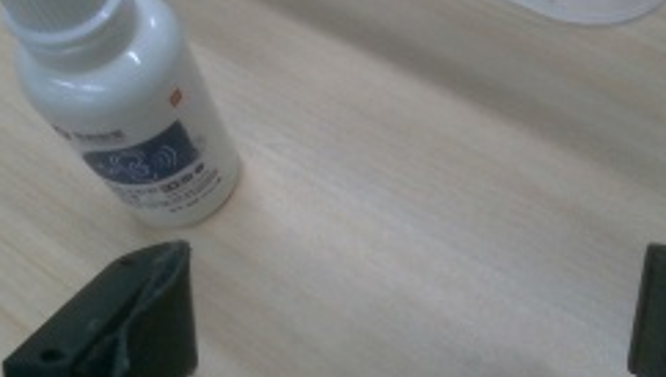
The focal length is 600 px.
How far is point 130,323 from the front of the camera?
2.81 inches

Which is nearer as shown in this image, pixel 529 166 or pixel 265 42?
pixel 529 166

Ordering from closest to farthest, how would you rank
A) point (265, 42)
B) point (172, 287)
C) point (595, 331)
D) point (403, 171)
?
point (172, 287), point (595, 331), point (403, 171), point (265, 42)

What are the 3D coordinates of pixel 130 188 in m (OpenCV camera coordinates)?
(-0.042, 0.000, 0.128)

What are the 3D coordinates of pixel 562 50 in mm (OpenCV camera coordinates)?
(62, -37, 160)

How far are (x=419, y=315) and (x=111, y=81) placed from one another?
0.256 ft

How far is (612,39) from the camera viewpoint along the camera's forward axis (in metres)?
0.160

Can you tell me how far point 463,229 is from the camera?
14.0 centimetres

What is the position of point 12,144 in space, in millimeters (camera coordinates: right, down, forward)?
(-85, -11, 164)

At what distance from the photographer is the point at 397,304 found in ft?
0.436

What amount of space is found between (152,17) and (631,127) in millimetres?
114

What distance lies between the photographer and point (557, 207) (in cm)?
14.0

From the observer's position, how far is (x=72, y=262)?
0.146 meters

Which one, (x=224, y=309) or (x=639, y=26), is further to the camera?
(x=639, y=26)

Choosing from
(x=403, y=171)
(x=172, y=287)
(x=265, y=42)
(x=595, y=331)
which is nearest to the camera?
(x=172, y=287)

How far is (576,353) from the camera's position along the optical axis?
124 mm

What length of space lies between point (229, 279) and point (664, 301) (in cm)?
9.2

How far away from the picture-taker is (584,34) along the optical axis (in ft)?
0.532

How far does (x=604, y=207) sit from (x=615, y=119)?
0.083 feet

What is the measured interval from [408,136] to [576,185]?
4.3cm

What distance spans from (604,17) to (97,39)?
0.429ft

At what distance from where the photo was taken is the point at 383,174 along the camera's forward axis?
0.148 meters
